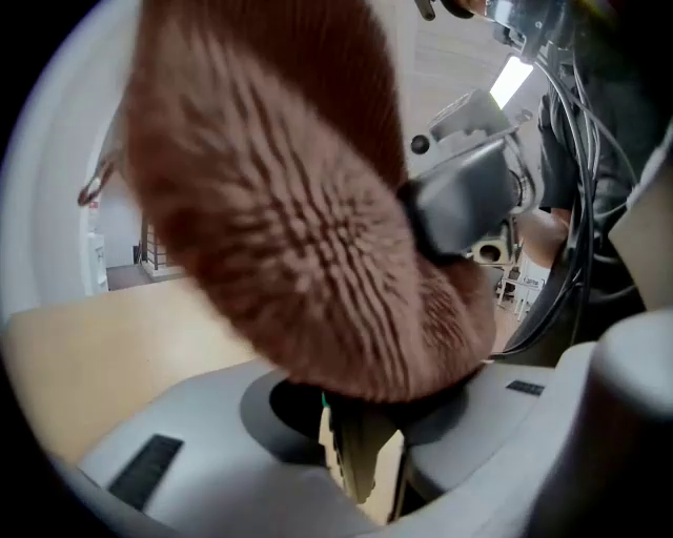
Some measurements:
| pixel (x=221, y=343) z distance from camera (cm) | 25.3 |
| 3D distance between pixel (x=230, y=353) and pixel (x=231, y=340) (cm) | 4.2 |
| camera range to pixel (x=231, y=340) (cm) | 27.0 |
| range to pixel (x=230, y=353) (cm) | 23.6 |
